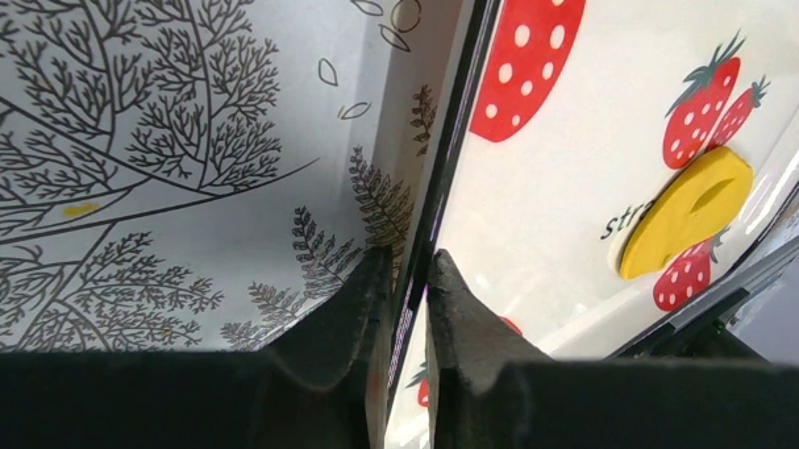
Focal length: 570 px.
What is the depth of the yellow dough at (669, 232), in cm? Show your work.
Actual span ≈ 8.8 cm
Opposite edges: (624, 278), (742, 160)
Span in the image = √((742 − 624)² + (278 − 160)²) = 167 px
Distance = focal length × actual span ÷ span in the image = 570 × 8.8 ÷ 167 = 30.0 cm
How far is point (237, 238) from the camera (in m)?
0.12
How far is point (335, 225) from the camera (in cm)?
13.2
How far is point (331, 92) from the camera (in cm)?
11.0
